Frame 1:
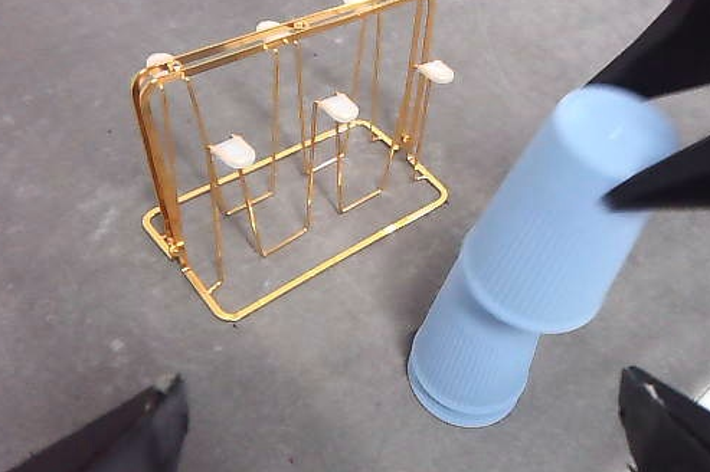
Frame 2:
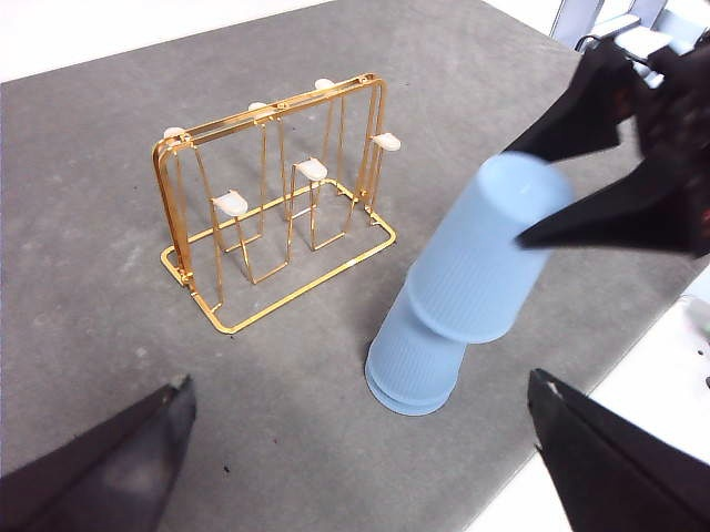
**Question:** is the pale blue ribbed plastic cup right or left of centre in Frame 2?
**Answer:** right

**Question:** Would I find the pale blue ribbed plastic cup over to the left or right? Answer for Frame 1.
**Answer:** right

